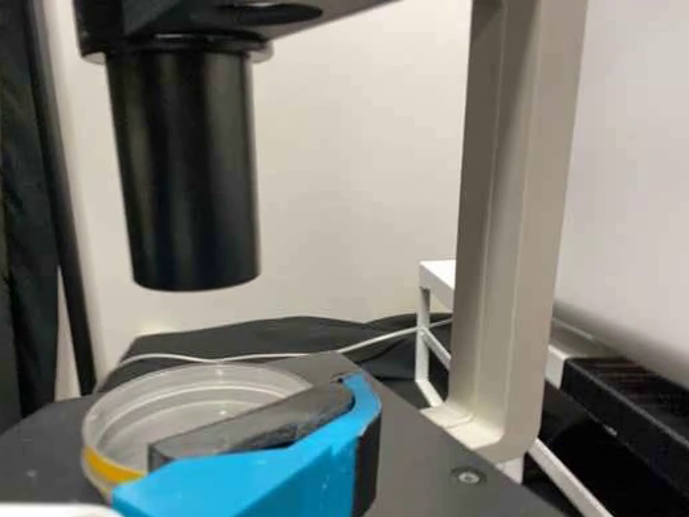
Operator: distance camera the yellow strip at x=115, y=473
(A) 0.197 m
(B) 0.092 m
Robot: (A)
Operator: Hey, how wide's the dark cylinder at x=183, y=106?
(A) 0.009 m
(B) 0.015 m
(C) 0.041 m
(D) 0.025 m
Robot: (C)
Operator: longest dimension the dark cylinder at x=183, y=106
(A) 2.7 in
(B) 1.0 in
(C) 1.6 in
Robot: (A)
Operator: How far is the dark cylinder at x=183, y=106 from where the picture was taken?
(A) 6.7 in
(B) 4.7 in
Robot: (A)
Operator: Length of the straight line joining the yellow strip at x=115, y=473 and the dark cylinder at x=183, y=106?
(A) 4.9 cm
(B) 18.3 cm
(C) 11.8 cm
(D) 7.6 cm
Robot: (C)
